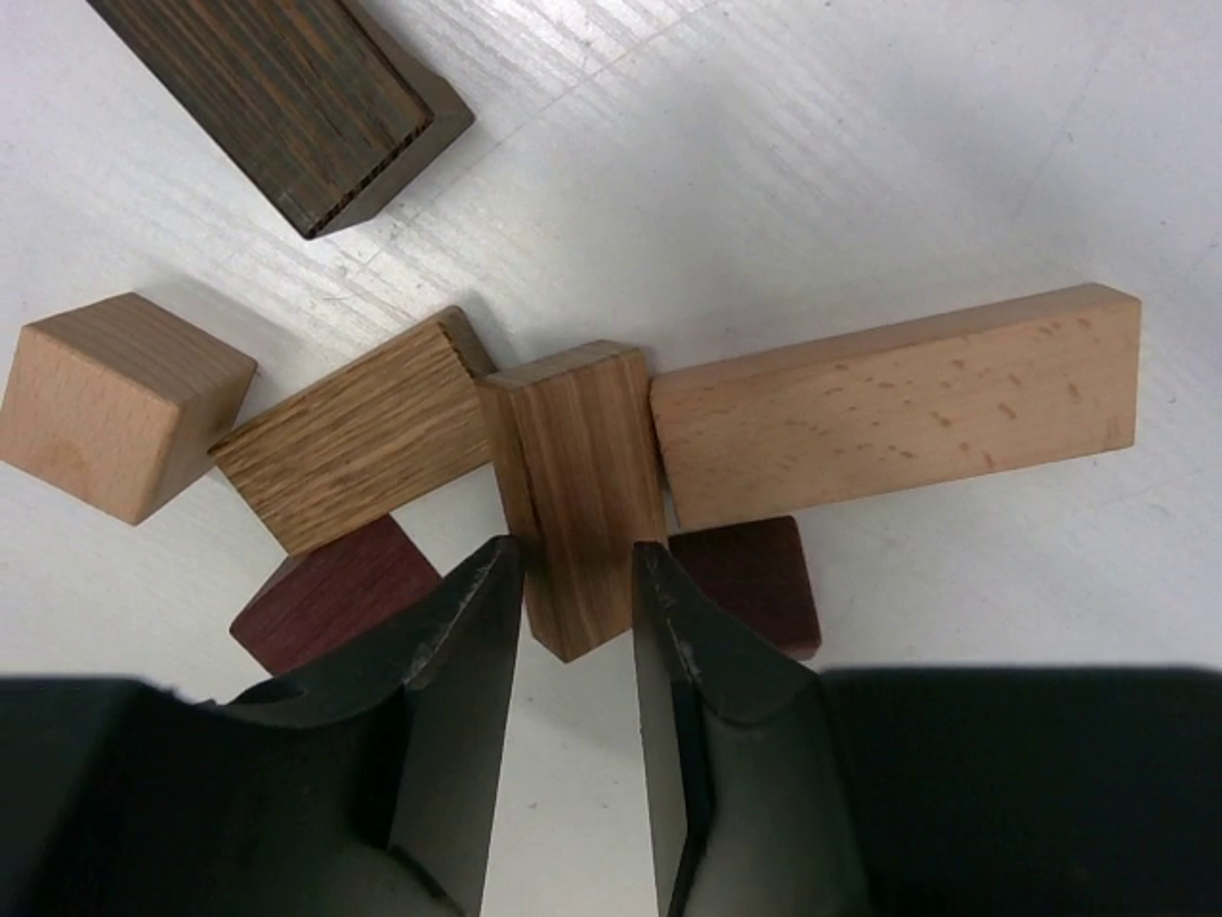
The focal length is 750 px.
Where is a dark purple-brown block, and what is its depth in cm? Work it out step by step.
Pixel: (329, 593)
Endpoints: (241, 643), (414, 545)
Size in pixels = √((414 − 241)² + (643 − 545)²) = 199 px
Real size ≈ 4.2 cm
Depth = focal length × real size / size in pixels = 750 × 4.2 / 199 = 15.8 cm
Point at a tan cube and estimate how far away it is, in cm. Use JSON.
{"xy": [121, 396], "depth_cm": 13.3}
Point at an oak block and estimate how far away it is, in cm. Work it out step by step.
Pixel: (569, 430)
Endpoints: (506, 517), (660, 485)
Size in pixels = √((660 − 506)² + (517 − 485)²) = 157 px
Real size ≈ 3.1 cm
Depth = focal length × real size / size in pixels = 750 × 3.1 / 157 = 14.8 cm
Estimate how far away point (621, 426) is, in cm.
14.3
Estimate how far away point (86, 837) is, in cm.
3.4
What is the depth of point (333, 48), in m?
0.108
